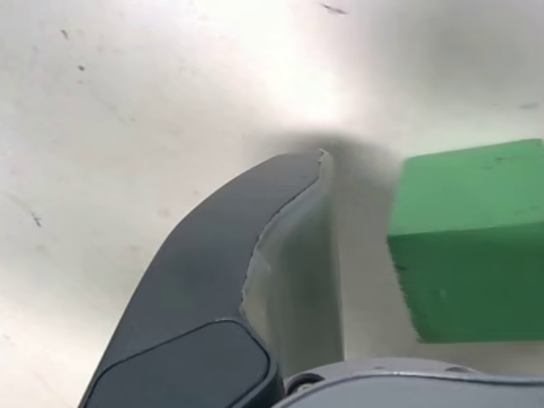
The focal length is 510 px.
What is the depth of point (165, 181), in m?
0.185
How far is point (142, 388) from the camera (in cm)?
6.8
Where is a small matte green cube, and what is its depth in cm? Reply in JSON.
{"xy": [476, 232], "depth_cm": 12.0}
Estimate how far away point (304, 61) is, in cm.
14.6
